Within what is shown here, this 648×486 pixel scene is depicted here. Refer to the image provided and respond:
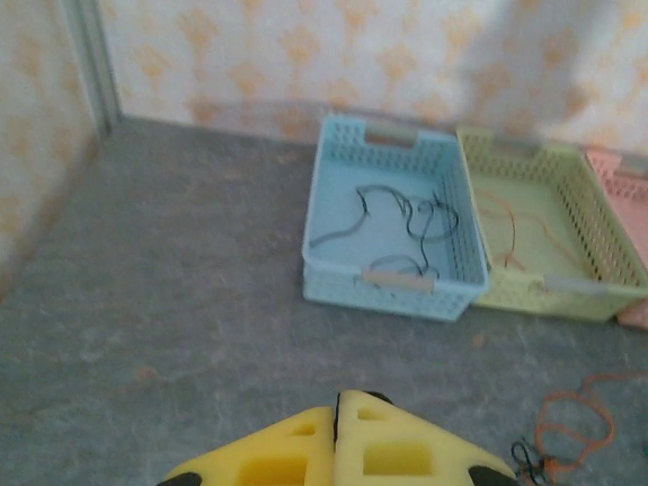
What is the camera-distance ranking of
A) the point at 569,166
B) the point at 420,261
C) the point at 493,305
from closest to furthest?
the point at 493,305
the point at 420,261
the point at 569,166

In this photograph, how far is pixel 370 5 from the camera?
1.928 feet

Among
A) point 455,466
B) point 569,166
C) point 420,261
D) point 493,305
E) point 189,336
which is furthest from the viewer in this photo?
point 569,166

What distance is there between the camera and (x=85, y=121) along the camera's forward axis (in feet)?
2.20

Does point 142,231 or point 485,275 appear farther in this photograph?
point 142,231

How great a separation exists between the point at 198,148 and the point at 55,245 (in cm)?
25.5

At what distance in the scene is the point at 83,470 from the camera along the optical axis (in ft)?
1.26

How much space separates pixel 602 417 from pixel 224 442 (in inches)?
16.28

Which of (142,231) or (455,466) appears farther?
(142,231)

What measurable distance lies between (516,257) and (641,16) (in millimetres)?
350

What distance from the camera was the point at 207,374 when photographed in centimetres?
45.7

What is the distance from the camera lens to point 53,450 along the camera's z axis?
0.39 metres

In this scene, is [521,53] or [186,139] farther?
[186,139]

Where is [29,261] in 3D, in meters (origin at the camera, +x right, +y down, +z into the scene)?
(-0.344, 0.021, 0.519)

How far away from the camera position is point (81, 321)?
1.564 ft

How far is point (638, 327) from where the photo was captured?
0.58m

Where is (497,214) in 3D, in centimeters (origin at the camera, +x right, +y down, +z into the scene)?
(27.1, -4.4, 68.7)

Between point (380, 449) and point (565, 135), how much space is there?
0.77 meters

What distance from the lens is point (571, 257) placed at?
645 mm

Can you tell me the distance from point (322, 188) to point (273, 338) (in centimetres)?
26.1

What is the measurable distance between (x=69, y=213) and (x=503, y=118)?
0.64m

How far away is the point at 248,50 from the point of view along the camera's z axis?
0.64m

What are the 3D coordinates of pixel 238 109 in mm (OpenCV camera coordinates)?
(-136, -212, 712)
